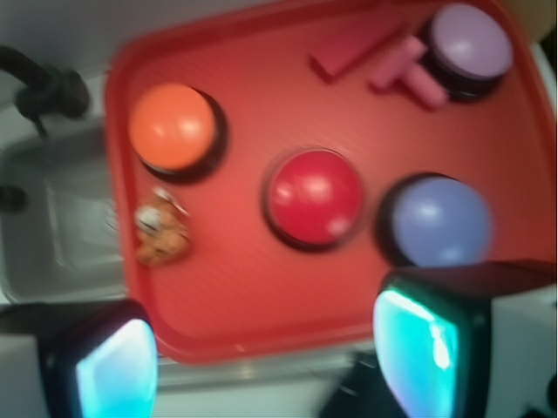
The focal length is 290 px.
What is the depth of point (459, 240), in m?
0.201
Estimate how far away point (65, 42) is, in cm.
26.1
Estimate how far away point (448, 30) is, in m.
0.220
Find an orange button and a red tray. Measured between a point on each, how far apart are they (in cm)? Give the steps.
Orange button: pixel (171, 126), depth ≈ 23.0 cm
Red tray: pixel (248, 295), depth ≈ 25.0 cm
Difference across the image ≈ 15.4 cm
Depth difference = 25.0 - 23.0 = 2.0 cm
Straight-line distance = sqrt(difference across the image^2 + depth difference^2) = sqrt(15.4^2 + 2.0^2) = 15.5 cm
